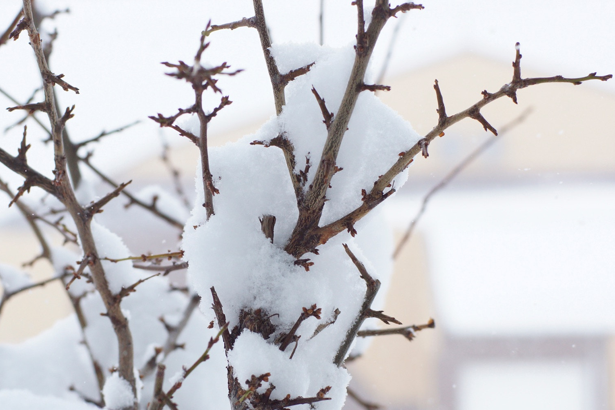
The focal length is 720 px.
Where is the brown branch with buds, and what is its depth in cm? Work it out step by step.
Position in the image: (385, 181)
Endpoints: (285, 248), (609, 75)
Apparent size = sqrt((609 - 285)**2 + (248 - 75)**2) = 367 px
True size ~ 19.3 cm
Distance from the camera = focal length * true size / apparent size = 720 * 19.3 / 367 = 37.9 cm
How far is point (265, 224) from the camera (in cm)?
40.0
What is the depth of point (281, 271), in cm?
39.7
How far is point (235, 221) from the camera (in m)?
0.40
